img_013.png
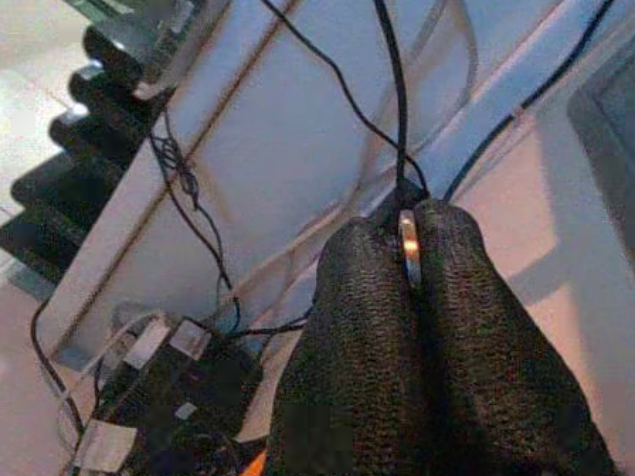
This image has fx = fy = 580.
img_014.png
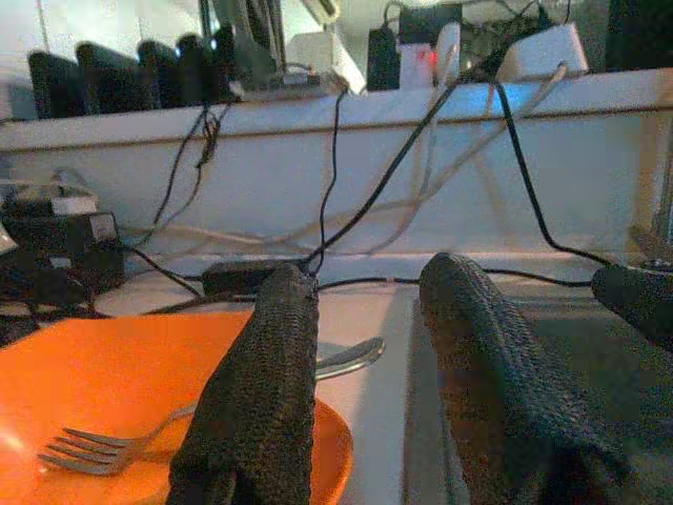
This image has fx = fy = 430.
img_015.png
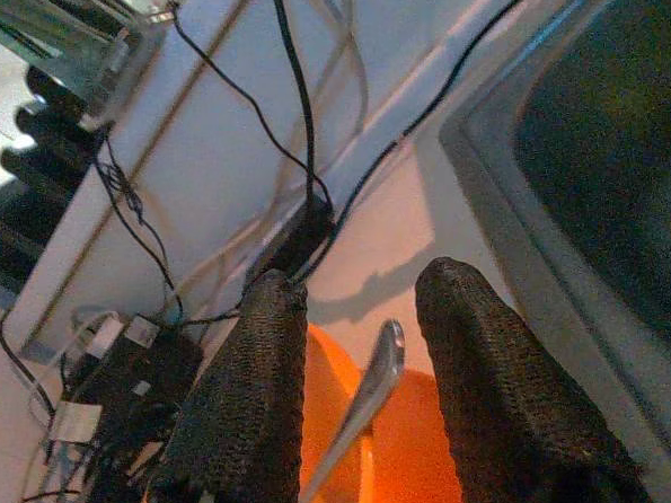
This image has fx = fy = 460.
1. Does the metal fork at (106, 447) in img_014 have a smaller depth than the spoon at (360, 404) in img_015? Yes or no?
No.
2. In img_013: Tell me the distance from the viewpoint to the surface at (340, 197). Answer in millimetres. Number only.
500
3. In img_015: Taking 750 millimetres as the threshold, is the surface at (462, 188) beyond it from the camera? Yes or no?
No.
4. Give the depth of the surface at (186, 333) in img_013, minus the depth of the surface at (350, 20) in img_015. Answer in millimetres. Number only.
185
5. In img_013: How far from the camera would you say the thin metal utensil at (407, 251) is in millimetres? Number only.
85
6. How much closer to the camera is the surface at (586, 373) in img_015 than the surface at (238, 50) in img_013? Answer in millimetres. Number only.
283
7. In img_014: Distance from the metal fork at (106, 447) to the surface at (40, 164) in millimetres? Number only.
542
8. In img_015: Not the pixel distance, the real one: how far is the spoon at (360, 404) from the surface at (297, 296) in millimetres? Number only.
54
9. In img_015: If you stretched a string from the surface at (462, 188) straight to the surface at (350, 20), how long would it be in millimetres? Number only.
194
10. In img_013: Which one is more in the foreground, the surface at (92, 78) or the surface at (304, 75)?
surface at (304, 75)
